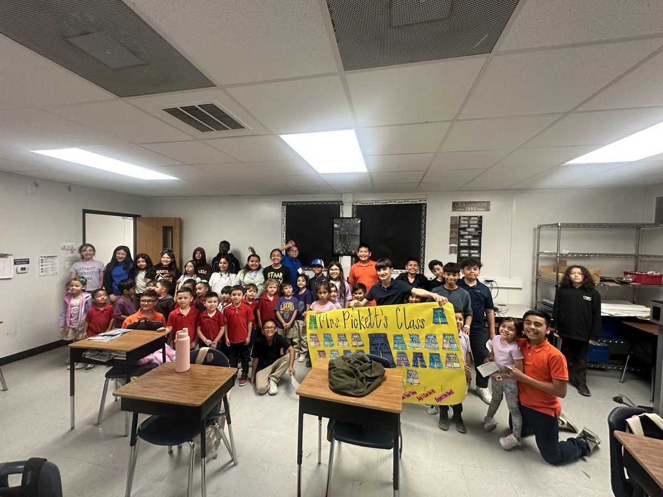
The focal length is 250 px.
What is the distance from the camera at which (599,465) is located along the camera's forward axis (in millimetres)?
1913

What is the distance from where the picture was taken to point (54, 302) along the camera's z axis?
394 centimetres

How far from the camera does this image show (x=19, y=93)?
58.8 inches

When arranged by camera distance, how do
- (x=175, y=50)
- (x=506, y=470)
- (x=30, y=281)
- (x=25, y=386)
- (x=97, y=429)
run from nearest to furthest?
(x=175, y=50), (x=506, y=470), (x=97, y=429), (x=25, y=386), (x=30, y=281)

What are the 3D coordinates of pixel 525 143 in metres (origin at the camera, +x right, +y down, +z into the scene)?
(1.71, -0.92, 2.19)

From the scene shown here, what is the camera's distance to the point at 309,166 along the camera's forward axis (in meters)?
2.99

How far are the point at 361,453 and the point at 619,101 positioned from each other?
2994 mm

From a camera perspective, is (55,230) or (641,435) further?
(55,230)

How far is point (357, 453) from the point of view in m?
2.01

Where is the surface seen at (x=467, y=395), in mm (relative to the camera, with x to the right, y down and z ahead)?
(1558, 1678, 2838)

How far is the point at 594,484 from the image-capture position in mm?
1761

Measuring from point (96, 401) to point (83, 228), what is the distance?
3.21 meters

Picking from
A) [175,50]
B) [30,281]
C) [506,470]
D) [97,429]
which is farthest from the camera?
[30,281]

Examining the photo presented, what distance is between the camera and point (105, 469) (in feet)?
6.06

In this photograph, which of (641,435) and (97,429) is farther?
(97,429)

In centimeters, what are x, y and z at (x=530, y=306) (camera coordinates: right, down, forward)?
(339, 98, 423)

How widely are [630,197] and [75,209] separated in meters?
8.97

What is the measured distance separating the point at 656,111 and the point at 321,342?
301 centimetres

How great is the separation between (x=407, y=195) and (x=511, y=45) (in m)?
3.61

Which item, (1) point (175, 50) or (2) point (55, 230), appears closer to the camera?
(1) point (175, 50)

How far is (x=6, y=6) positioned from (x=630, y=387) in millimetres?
5875

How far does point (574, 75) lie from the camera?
4.13 feet

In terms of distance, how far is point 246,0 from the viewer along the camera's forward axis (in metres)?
0.89
